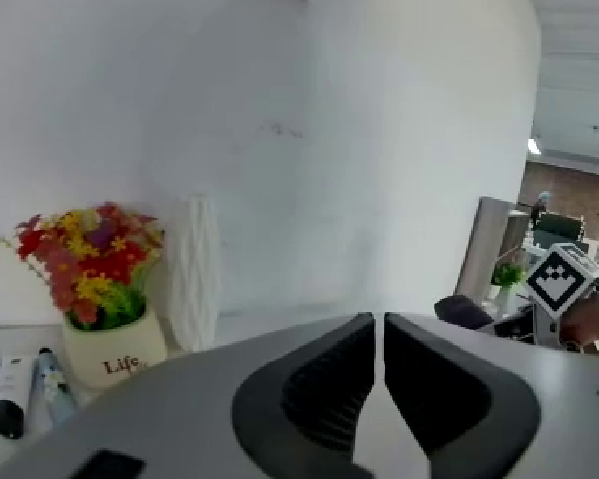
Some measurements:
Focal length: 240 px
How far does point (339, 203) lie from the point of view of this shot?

around 476 millimetres

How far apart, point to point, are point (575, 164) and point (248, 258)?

around 5435 millimetres

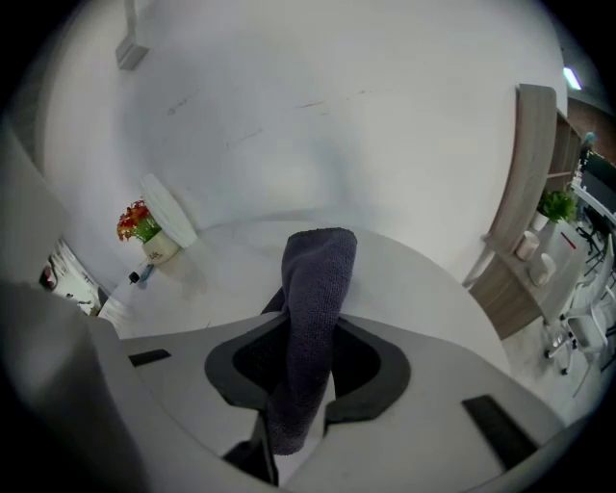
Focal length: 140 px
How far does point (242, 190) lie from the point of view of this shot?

around 313 millimetres

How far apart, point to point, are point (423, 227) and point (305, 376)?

around 477 millimetres

